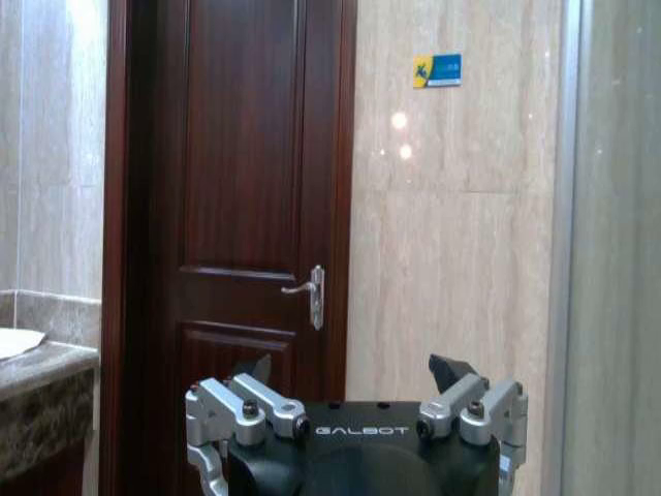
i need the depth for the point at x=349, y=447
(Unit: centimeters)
I'd say 11.5 cm.
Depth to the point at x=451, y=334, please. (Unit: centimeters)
The depth is 87.2 cm.
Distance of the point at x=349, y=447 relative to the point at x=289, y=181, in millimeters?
They're about 995 mm apart.
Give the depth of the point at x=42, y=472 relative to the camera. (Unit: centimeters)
102.3 cm from the camera.
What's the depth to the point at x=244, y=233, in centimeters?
Somewhere near 111.1 cm.
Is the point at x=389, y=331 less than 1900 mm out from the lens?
Yes.
